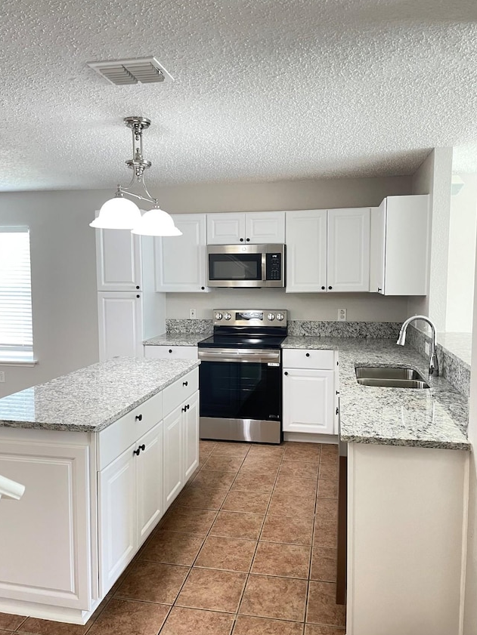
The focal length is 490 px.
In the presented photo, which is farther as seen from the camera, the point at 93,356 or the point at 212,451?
the point at 93,356

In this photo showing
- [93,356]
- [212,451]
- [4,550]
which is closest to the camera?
[4,550]

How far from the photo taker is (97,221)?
237 cm

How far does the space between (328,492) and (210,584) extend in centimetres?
123

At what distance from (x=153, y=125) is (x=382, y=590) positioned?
8.41ft

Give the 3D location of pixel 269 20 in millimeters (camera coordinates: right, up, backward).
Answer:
(106, 1012, -1663)

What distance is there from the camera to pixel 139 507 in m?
2.30

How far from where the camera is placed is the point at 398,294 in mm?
3659

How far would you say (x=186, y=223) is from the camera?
4.54m

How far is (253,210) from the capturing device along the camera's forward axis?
4662 mm

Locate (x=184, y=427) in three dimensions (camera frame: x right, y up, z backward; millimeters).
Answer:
(-338, -685, -3024)

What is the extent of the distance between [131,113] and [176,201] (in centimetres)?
222

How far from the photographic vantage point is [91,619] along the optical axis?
2.05 m

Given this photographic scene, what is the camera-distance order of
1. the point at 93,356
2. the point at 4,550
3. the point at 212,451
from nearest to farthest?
the point at 4,550, the point at 212,451, the point at 93,356

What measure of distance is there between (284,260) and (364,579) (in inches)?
115

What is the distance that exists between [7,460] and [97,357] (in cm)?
319

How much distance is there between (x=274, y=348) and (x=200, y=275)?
1037mm

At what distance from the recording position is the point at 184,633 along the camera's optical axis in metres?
1.96

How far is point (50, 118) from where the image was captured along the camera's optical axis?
2.68 meters

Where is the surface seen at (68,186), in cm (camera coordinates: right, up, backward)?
(-166, 129, -477)

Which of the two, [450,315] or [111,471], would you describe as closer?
[111,471]

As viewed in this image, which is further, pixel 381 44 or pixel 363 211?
pixel 363 211

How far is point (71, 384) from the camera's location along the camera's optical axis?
2.52 meters
